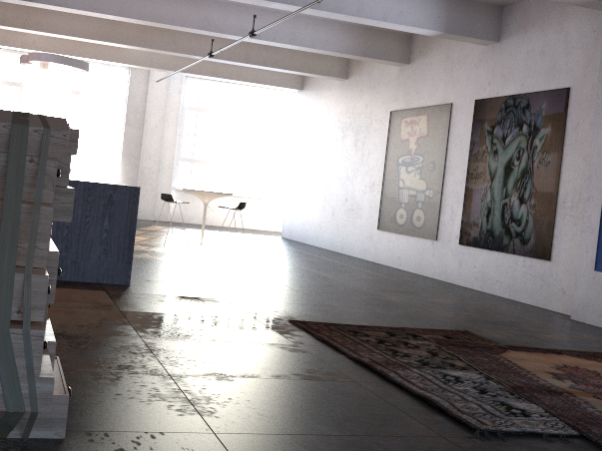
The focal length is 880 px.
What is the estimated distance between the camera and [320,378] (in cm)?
519

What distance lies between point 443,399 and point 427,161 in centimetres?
954

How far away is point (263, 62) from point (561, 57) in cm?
756

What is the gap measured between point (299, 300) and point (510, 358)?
9.38ft

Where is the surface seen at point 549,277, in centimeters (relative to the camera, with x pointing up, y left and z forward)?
(-63, -301, 1072)

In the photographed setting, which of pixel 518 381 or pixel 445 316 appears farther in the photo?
pixel 445 316

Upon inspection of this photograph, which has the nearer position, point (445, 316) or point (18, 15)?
point (445, 316)

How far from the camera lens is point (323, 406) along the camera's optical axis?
451 cm

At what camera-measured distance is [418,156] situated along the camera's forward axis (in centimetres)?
1438

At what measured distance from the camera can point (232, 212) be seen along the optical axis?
76.0ft

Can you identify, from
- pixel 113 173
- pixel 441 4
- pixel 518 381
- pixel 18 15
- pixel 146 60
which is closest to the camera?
pixel 518 381

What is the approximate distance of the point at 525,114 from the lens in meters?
11.5

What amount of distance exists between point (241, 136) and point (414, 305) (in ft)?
47.1

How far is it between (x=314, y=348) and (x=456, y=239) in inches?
282

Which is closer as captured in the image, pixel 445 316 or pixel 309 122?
pixel 445 316

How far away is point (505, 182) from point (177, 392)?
8.22 meters

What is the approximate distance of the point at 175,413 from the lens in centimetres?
406

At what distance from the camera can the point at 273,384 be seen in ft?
16.0

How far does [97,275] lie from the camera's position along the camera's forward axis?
27.9ft

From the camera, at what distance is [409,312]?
8.84 meters

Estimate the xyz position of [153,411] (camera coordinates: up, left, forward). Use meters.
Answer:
(-0.85, 0.67, 4.05)

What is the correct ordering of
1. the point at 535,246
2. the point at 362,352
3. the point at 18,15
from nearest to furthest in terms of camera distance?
the point at 362,352 → the point at 535,246 → the point at 18,15

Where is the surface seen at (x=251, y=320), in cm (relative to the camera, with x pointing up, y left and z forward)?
(-77, 40, 715)
